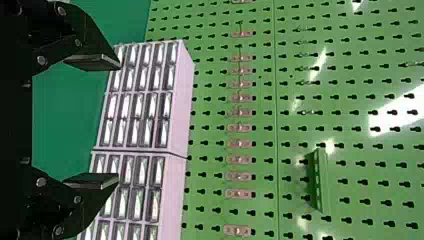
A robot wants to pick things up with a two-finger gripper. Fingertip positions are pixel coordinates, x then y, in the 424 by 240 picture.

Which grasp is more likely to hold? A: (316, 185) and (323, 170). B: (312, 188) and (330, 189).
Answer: B

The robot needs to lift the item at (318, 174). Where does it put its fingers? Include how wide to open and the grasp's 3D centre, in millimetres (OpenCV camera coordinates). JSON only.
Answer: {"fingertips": [[311, 179], [328, 181]], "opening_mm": 44, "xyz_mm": [283, 154, 567]}

